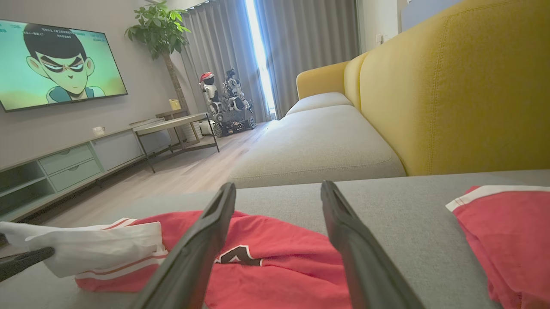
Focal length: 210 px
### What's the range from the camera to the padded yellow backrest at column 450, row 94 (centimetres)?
43.1 centimetres

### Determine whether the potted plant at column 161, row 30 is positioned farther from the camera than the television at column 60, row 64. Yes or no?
Yes

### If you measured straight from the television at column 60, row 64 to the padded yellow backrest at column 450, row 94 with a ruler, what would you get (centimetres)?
289.9 centimetres

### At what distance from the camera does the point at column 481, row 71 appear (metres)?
0.397 metres

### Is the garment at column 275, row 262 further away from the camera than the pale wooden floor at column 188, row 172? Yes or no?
No

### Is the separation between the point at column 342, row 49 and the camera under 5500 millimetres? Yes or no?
Yes

